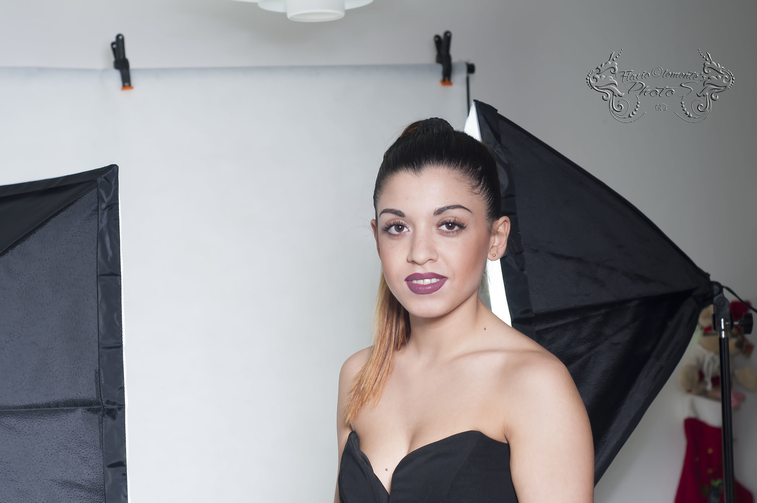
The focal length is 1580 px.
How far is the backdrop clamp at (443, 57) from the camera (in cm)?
360.0
